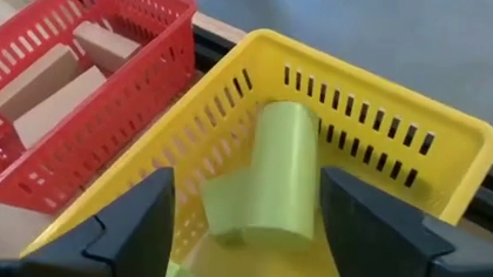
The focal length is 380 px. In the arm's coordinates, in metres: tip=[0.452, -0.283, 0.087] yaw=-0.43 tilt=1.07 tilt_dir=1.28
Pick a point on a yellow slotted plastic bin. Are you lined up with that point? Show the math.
Yellow slotted plastic bin: at (419, 140)
Going straight down, the gripper lands at: (283, 274)
Gap right in the picture ~ 0.064 m
Gap up in the picture ~ 0.036 m
Picture right, in the arm's axes = (cos(yaw), sin(yaw)) = (cos(-0.43), sin(-0.43)) = (0.909, -0.417)
Picture up, in the arm's axes = (-sin(yaw), cos(yaw)) = (0.417, 0.909)
Move = gap right * picture right + gap up * picture up = 0.064 * (0.909, -0.417) + 0.036 * (0.417, 0.909) = (0.073, 0.006) m
Target = tip + move = (0.452, -0.283) + (0.073, 0.006) = (0.525, -0.277) m
Length of the move = sqrt(0.073**2 + 0.006**2) = 0.073 m
Lined up (within 0.02 m)? 0.073 >= 0.02, so no
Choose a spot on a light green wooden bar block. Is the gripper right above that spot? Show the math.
Light green wooden bar block: at (268, 187)
Going straight down, the gripper lands at: (283, 274)
Gap right in the picture ~ 0.000 m
Gap up in the picture ~ 0.029 m
Picture right, in the arm's axes = (cos(yaw), sin(yaw)) = (cos(-0.43), sin(-0.43)) = (0.909, -0.417)
Picture up, in the arm's axes = (-sin(yaw), cos(yaw)) = (0.417, 0.909)
Move = gap right * picture right + gap up * picture up = 0.000 * (0.909, -0.417) + 0.029 * (0.417, 0.909) = (0.012, 0.026) m
Target = tip + move = (0.452, -0.283) + (0.012, 0.026) = (0.464, -0.257) m
Length of the move = sqrt(0.012**2 + 0.026**2) = 0.029 m
Lined up (within 0.02 m)? 0.029 >= 0.02, so no
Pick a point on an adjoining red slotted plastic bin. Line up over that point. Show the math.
Adjoining red slotted plastic bin: at (19, 128)
Going straight down, the gripper lands at: (283, 274)
Gap right in the picture ~ -0.142 m
Gap up in the picture ~ 0.082 m
Picture right, in the arm's axes = (cos(yaw), sin(yaw)) = (cos(-0.43), sin(-0.43)) = (0.909, -0.417)
Picture up, in the arm's axes = (-sin(yaw), cos(yaw)) = (0.417, 0.909)
Move = gap right * picture right + gap up * picture up = -0.142 * (0.909, -0.417) + 0.082 * (0.417, 0.909) = (-0.095, 0.134) m
Target = tip + move = (0.452, -0.283) + (-0.095, 0.134) = (0.357, -0.149) m
Length of the move = sqrt((-0.095)**2 + 0.134**2) = 0.164 m
Lined up to begin with (within 0.02 m)? 0.164 >= 0.02, so no
